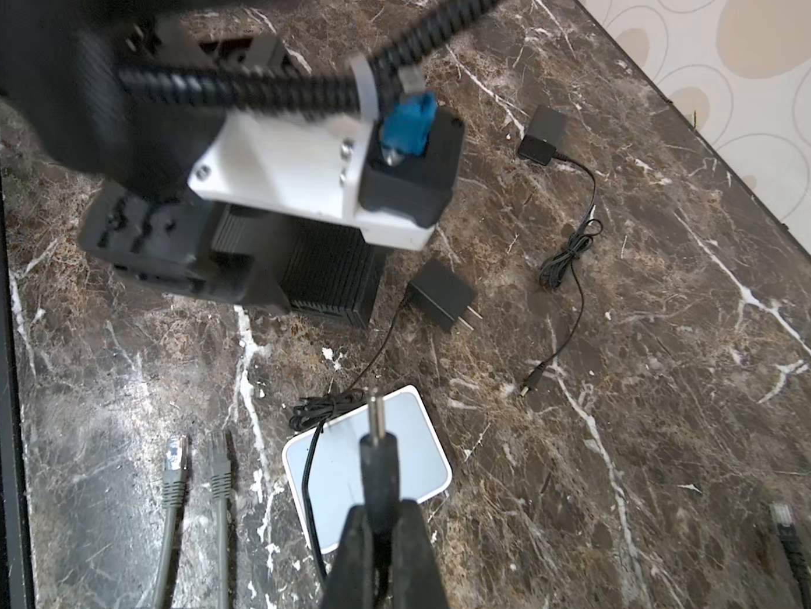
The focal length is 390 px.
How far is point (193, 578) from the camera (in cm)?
25.2
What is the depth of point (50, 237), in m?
0.338
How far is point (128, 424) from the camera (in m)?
0.284
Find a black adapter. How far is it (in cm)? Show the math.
Position in the image: (440, 294)
Edges: (430, 318), (461, 279)
Size in pixels = sqrt((461 - 430)^2 + (318 - 279)^2) = 50 px
Actual size ≈ 3.9 cm
Distance = focal length * actual size / size in pixels = 390 * 3.9 / 50 = 30.4 cm
